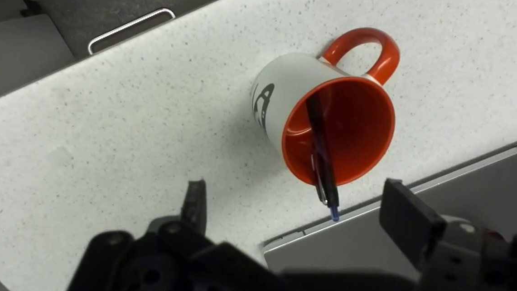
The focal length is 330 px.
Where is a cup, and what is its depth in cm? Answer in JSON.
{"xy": [286, 93], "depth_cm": 23.9}
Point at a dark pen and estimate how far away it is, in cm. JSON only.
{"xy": [326, 174], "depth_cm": 24.2}
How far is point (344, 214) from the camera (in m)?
0.38
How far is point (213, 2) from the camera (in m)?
0.28
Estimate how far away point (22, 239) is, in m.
0.34
